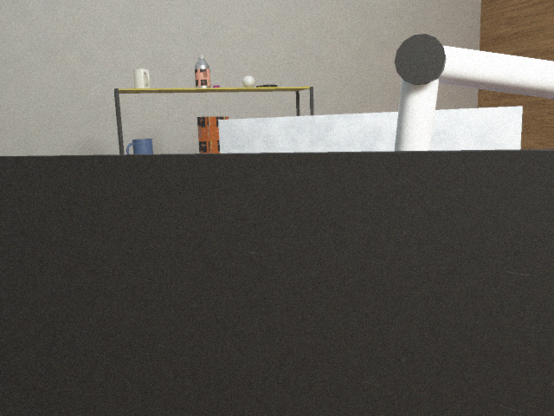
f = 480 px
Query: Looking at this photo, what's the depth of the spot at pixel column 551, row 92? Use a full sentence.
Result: The camera is separated from the spot at pixel column 551, row 92 by 38.6 inches.
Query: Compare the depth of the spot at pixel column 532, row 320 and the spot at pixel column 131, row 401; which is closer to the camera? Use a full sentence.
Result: Checking the spot at pixel column 532, row 320 against the spot at pixel column 131, row 401, the one with less depth is the spot at pixel column 532, row 320.
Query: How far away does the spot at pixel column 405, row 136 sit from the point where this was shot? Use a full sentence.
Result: Looking through the camera, the spot at pixel column 405, row 136 is about 38.5 inches away.
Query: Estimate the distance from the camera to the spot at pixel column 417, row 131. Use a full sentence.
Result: The z-distance from the camera to the spot at pixel column 417, row 131 is 38.0 inches.
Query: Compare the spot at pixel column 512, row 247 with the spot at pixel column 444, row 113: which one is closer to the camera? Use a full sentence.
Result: When the spot at pixel column 512, row 247 and the spot at pixel column 444, row 113 are compared by distance to the camera, the closer is the spot at pixel column 512, row 247.
